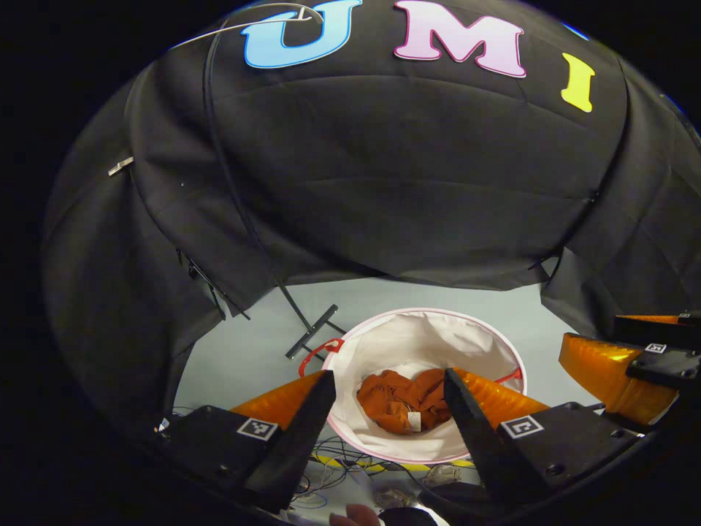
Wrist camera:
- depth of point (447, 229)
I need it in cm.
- Point (447, 229) sits about 71.9 cm away.
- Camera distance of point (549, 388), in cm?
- About 57.8 cm from the camera.
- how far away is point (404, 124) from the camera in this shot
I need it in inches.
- The camera is 18.0 in from point (404, 124).
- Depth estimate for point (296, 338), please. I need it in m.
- 0.971 m, roughly.
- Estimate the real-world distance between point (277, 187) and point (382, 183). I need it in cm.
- About 30.7 cm, straight-line.
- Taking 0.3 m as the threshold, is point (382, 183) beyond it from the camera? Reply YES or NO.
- YES
